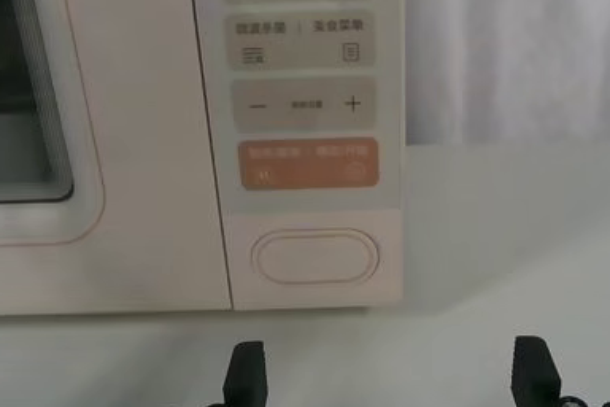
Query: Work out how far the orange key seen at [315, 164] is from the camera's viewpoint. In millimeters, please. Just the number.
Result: 262
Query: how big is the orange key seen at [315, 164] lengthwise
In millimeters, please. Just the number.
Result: 58
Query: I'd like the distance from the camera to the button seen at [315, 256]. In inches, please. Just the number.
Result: 11.0
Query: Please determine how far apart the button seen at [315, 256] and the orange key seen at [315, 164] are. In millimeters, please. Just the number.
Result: 45
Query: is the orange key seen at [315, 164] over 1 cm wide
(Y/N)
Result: Y
